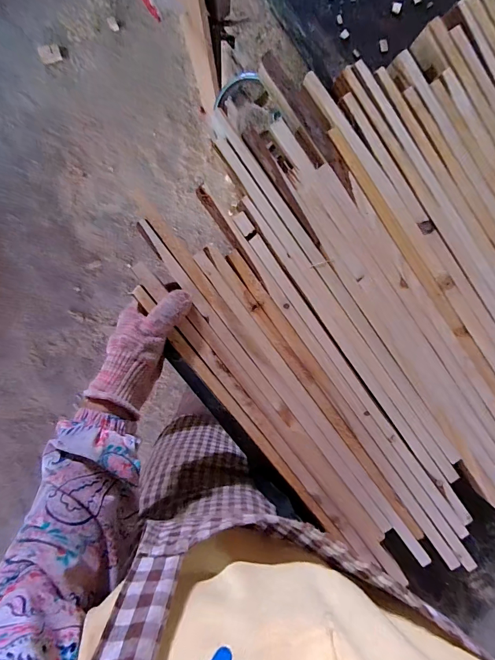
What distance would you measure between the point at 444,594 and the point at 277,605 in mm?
467

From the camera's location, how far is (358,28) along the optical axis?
0.378 metres

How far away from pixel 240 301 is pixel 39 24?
1139mm

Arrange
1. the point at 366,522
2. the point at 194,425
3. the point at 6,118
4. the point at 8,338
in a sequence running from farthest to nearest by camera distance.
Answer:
1. the point at 8,338
2. the point at 6,118
3. the point at 194,425
4. the point at 366,522

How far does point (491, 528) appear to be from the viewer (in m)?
0.483

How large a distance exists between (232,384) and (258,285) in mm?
118

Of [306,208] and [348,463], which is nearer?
[306,208]

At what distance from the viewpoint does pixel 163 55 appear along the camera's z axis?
3.188ft

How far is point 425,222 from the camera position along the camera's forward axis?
14.90 inches

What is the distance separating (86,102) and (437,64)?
101.0cm

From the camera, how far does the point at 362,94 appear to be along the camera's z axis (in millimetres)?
351

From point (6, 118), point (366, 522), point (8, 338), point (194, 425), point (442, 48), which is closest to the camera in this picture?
point (442, 48)

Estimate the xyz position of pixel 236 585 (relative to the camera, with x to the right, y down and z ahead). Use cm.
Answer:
(-0.7, 15.6, 21.0)

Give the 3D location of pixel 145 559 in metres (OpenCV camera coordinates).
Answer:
(-0.060, 0.135, 0.201)

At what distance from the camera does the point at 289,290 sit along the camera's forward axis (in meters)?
0.385

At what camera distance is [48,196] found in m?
1.042

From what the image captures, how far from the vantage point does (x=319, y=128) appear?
0.358 meters

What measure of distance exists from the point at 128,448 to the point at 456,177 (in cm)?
45.1

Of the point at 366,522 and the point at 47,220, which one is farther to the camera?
the point at 47,220

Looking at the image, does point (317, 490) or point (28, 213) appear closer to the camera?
point (317, 490)

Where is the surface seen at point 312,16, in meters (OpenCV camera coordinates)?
(0.073, -0.350, 0.372)

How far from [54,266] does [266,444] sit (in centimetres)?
101.3

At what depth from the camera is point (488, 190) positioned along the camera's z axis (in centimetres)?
37.8
